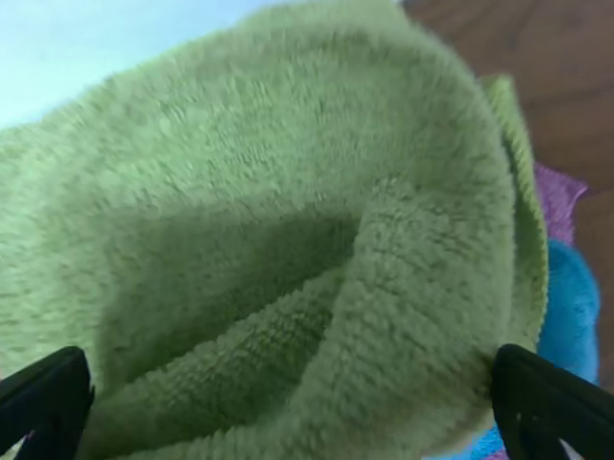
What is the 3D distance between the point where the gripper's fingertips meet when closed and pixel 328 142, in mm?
58

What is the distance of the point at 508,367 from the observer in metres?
0.090

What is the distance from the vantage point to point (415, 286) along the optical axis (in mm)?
87

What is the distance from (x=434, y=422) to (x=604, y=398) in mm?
31

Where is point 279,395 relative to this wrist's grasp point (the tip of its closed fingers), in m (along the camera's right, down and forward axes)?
(0.000, 0.000, -0.008)

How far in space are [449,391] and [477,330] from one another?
1.4cm

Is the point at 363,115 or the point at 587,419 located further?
the point at 363,115

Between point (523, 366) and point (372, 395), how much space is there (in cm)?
3.1

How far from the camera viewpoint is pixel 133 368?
9.7 centimetres

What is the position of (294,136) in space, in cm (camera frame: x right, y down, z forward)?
(-0.3, -2.4, 10.6)

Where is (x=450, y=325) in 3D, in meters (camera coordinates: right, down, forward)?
(0.029, 0.020, 0.087)

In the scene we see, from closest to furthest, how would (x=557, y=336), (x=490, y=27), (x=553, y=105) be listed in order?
(x=557, y=336)
(x=553, y=105)
(x=490, y=27)

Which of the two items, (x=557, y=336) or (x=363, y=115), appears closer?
(x=363, y=115)

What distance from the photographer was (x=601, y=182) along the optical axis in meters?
0.214

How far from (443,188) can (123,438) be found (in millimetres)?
88

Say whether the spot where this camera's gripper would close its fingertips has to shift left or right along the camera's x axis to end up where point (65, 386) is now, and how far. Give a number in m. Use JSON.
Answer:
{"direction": "left", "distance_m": 0.045}

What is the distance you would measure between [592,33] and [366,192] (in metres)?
0.228

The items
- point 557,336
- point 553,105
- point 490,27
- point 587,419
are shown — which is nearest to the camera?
point 587,419

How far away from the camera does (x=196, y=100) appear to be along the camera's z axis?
11.0 cm

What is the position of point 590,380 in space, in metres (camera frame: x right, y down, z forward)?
(0.104, 0.055, 0.157)

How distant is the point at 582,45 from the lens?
24.0 cm

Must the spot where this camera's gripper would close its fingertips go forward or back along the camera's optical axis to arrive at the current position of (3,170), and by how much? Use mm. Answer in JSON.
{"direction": "forward", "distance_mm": 26}

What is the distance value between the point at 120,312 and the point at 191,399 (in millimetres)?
30

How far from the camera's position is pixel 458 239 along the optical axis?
0.297 ft

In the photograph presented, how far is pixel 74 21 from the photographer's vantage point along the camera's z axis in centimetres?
26.4

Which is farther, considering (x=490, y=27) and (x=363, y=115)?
(x=490, y=27)

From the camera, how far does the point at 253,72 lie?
0.109 m
